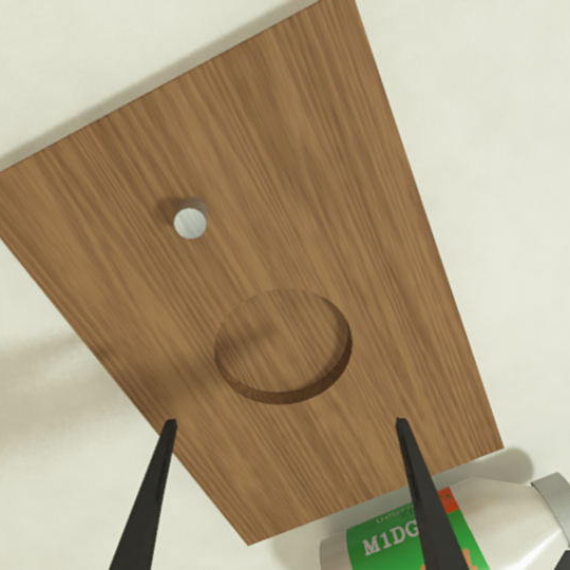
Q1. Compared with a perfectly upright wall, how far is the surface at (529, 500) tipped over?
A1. 2°

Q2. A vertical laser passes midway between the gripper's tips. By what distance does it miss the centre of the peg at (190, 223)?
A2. 6 cm

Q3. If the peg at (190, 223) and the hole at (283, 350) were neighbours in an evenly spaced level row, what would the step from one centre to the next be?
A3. 6 cm

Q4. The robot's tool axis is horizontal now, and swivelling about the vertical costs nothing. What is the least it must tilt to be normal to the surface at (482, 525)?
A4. 19°

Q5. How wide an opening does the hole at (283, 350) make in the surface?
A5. 5 cm

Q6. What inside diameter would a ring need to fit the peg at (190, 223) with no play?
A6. 1 cm

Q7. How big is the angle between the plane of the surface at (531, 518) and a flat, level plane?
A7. 67°

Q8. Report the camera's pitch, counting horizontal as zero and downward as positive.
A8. 63°

